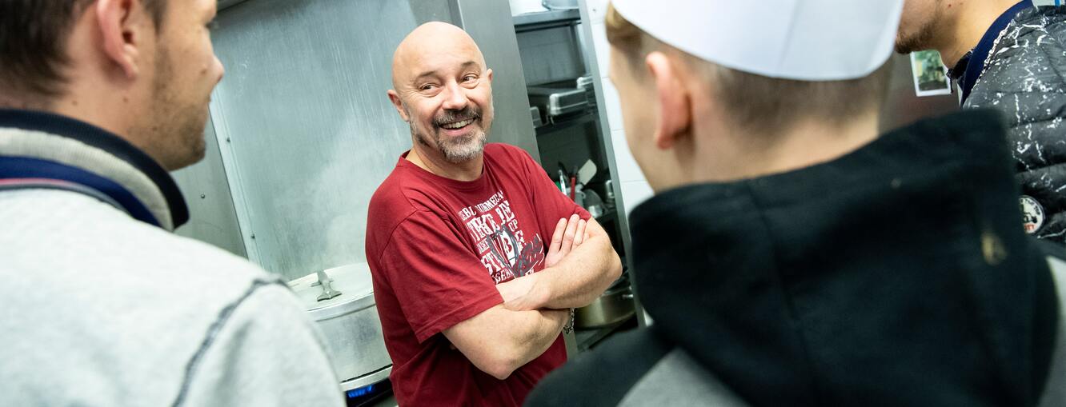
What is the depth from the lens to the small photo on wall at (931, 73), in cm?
258.6
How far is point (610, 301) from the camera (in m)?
2.877
